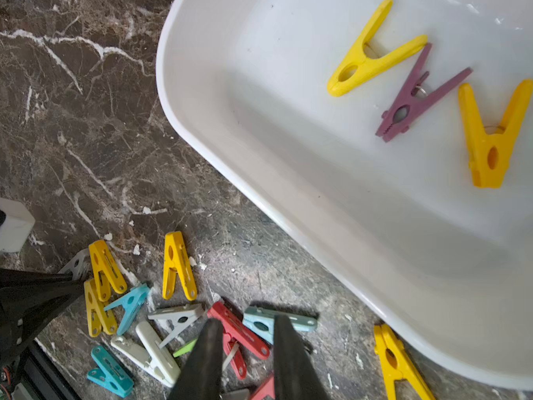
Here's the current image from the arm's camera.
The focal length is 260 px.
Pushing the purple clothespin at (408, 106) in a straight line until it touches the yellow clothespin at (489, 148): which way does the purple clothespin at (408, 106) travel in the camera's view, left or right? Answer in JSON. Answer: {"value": "right"}
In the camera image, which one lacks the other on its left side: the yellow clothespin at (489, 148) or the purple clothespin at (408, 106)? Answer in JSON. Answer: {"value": "the purple clothespin"}
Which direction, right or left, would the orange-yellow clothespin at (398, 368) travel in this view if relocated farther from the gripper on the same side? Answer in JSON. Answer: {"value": "right"}
